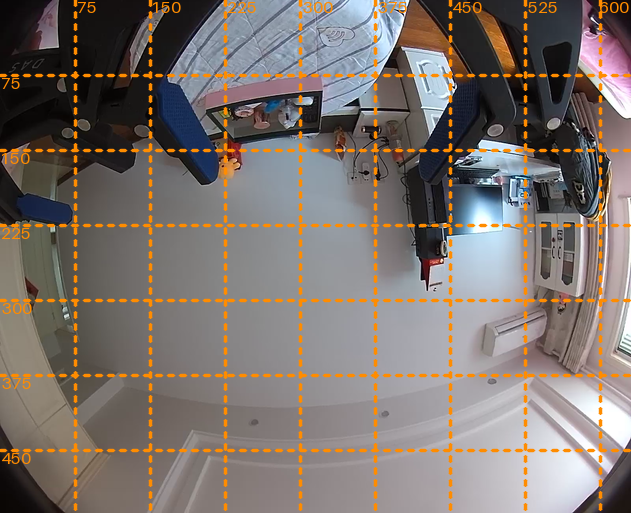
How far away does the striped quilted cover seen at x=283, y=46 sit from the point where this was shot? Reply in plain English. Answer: Roughly 1.1 feet from the viewpoint.
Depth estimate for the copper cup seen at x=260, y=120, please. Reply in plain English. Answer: It's about 1.9 feet away.
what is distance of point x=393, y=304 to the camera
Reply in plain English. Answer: Somewhere near 5.7 feet.
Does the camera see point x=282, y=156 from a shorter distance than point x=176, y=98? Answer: no
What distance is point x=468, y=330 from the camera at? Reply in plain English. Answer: 5.9 feet.
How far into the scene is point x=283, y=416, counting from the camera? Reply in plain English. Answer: Maybe 5.7 feet.
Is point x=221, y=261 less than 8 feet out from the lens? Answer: yes
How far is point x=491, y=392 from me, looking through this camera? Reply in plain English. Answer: 4.9 feet, roughly.
